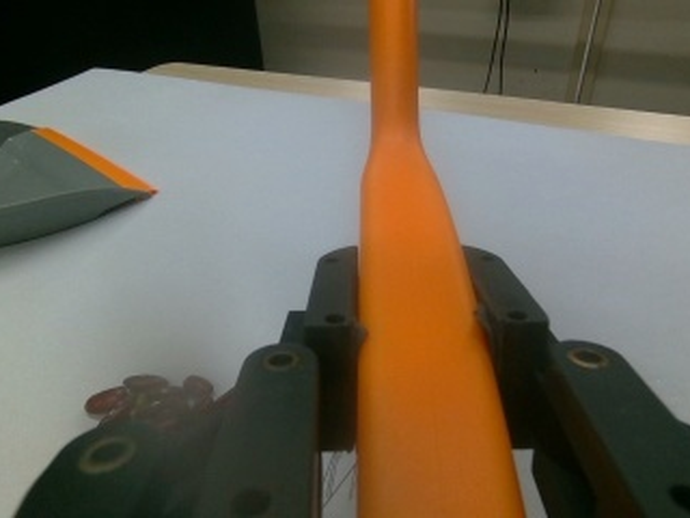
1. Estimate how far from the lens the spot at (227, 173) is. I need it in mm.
I'd estimate 317 mm.
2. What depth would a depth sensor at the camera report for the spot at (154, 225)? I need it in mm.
275 mm or so.
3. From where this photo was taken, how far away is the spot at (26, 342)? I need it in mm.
Roughly 211 mm.
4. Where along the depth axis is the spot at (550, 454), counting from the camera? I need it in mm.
Roughly 67 mm.
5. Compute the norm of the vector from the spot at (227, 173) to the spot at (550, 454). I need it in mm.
I'd say 286 mm.
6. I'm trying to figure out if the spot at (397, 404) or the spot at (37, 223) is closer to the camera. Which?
I'd say the spot at (397, 404).
